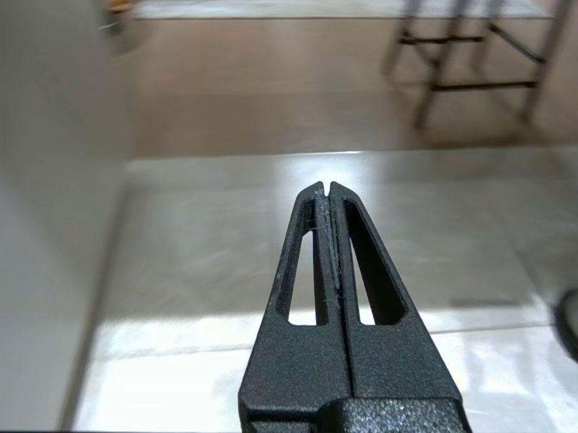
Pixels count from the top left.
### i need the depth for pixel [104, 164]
2.9ft

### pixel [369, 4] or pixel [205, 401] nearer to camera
pixel [205, 401]

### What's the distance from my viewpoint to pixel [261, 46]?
5.9ft

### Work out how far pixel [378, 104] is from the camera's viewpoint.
4.9ft

